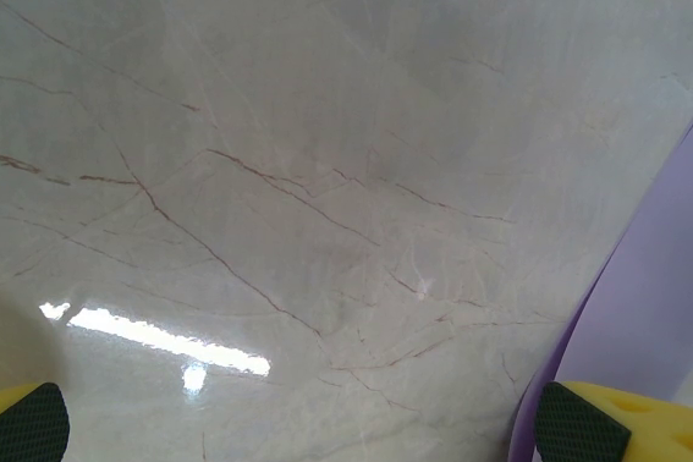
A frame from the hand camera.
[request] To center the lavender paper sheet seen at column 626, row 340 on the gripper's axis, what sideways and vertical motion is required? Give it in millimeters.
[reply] You'd move 127 mm to the right and 48 mm down.
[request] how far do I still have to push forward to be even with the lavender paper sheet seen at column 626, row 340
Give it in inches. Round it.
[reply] 3 in or so.
